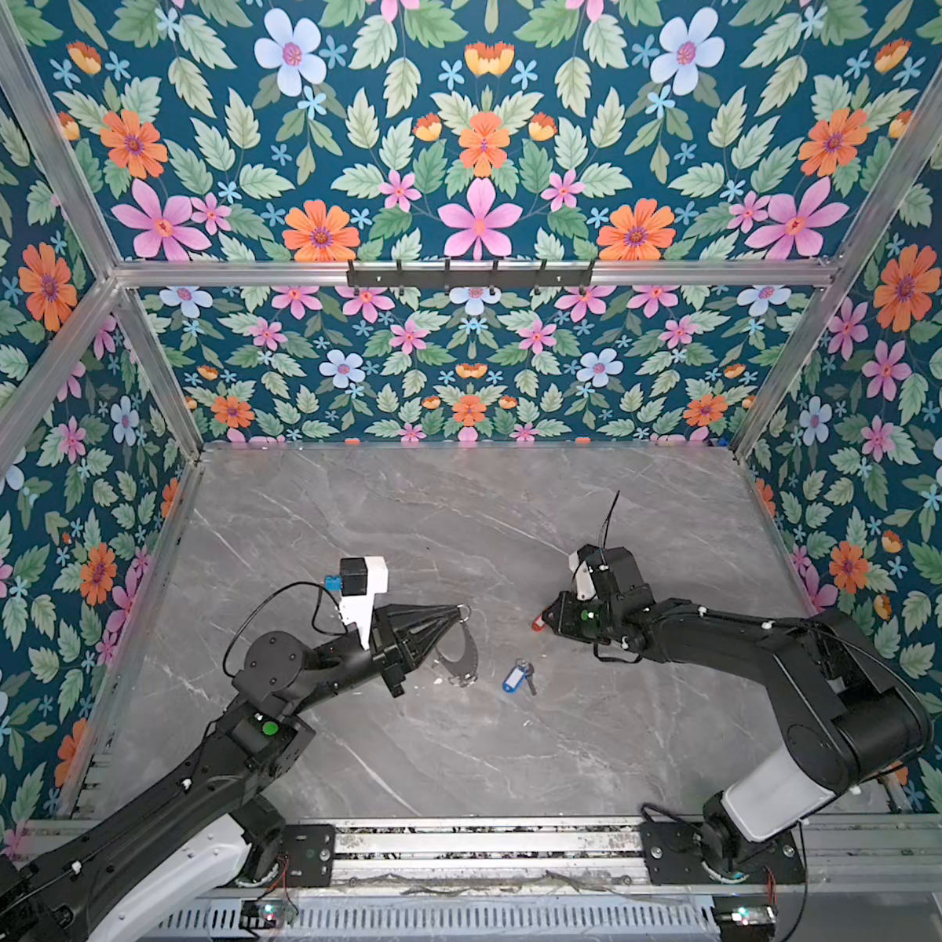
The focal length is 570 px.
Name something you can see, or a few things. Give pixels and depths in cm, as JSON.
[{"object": "blue-capped key", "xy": [516, 674], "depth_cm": 91.5}, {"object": "black hook rail", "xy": [402, 279], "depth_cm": 93.5}]
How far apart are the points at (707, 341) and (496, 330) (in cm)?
40.0
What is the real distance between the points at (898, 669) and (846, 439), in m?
0.370
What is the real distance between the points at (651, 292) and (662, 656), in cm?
63.7
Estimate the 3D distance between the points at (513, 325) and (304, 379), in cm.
42.2
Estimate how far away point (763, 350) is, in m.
1.086
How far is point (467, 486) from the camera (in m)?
1.167
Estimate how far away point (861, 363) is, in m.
0.923
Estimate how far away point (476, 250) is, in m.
0.936
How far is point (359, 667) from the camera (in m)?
0.608
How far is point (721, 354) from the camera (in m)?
1.102
